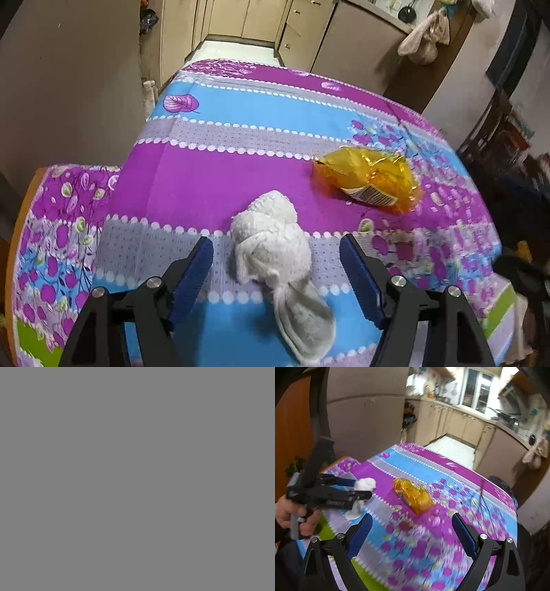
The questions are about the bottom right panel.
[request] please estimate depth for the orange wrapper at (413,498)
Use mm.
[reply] I'd say 226 millimeters.
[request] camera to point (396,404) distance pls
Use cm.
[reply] The depth is 62.1 centimeters.
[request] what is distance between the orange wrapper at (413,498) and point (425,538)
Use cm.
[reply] roughly 8.8 centimeters
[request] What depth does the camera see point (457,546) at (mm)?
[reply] Roughly 181 millimeters.
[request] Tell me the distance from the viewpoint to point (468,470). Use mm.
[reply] I'd say 382 millimeters.
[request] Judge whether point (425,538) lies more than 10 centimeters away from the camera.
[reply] Yes
